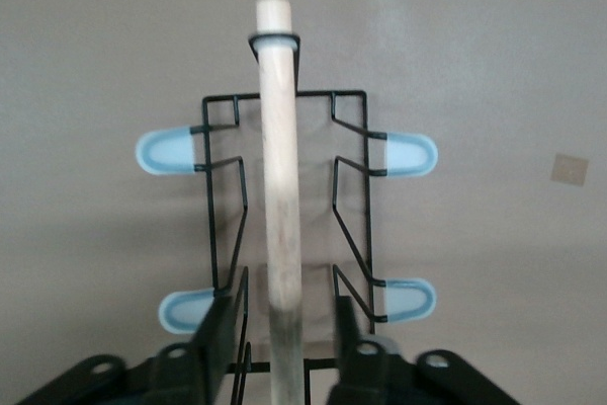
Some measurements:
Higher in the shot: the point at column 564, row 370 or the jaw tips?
the jaw tips
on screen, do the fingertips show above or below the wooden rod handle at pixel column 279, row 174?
below
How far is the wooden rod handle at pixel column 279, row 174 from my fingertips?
6.0 centimeters
